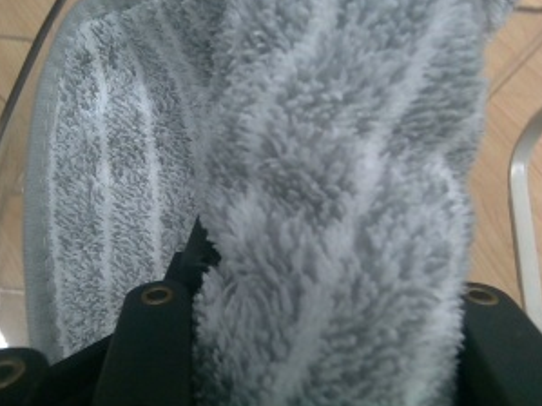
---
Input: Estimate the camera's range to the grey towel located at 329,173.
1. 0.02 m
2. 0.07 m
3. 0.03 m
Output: 2
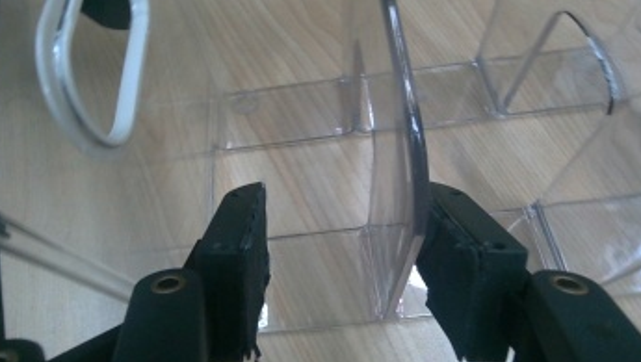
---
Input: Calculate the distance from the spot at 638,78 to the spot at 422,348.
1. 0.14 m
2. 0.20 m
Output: 2
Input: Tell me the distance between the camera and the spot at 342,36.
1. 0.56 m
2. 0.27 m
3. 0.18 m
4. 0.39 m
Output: 2
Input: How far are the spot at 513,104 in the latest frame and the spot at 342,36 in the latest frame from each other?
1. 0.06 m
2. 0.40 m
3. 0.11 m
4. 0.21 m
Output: 3
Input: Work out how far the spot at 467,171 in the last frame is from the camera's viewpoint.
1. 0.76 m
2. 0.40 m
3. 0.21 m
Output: 3
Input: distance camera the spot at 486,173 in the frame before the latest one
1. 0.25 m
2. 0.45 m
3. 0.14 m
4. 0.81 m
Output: 1
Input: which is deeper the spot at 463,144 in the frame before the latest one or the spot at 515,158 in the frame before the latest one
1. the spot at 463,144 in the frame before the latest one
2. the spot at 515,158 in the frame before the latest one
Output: 2
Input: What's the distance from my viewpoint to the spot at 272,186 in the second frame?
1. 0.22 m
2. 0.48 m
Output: 1
